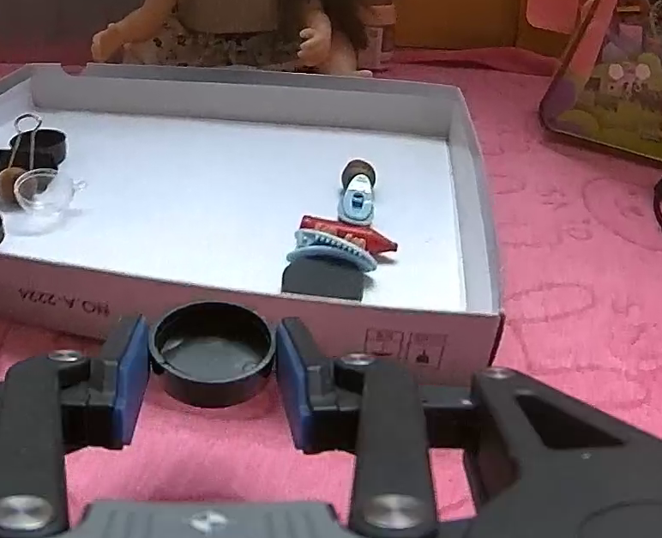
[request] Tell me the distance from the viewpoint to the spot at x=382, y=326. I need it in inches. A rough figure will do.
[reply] I'd say 8 in.
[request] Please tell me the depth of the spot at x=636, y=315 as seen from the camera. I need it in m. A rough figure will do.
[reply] The depth is 0.26 m.
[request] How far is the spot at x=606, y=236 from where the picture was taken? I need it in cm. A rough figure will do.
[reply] The spot at x=606, y=236 sits about 31 cm away.
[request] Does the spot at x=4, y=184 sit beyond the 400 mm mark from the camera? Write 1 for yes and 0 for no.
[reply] 0
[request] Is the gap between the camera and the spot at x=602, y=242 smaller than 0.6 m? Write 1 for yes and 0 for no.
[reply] 1
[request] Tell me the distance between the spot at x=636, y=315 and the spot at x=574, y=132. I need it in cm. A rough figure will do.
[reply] Best guess: 18 cm.
